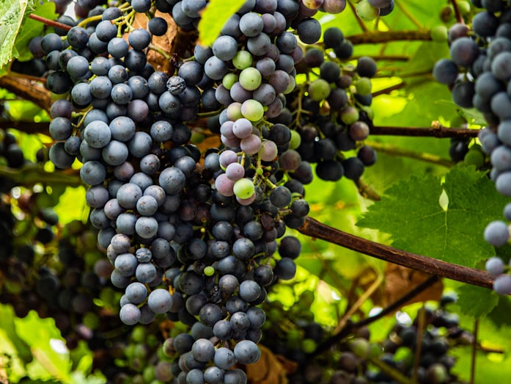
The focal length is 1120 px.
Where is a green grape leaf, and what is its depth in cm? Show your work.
Location: (437, 219)
Opposite edges: (359, 221), (500, 214)
Size in pixels = sqrt((500 - 359)^2 + (221 - 214)^2) = 141 px
Actual size: about 8.2 cm
Distance = focal length * actual size / size in pixels = 1120 * 8.2 / 141 = 65.1 cm
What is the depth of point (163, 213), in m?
0.562
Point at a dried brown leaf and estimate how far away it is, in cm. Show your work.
Location: (407, 283)
Opposite edges: (385, 280), (441, 291)
Size in pixels = sqrt((441 - 385)^2 + (291 - 280)^2) = 57 px
Actual size: about 4.2 cm
Distance = focal length * actual size / size in pixels = 1120 * 4.2 / 57 = 82.5 cm
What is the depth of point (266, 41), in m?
0.530
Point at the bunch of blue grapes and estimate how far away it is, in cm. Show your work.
Location: (334, 111)
Opposite edges: (333, 180), (336, 29)
Size in pixels = sqrt((336 - 333)^2 + (180 - 29)^2) = 151 px
Actual size: about 8.8 cm
Distance = focal length * actual size / size in pixels = 1120 * 8.8 / 151 = 65.3 cm
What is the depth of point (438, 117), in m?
0.804
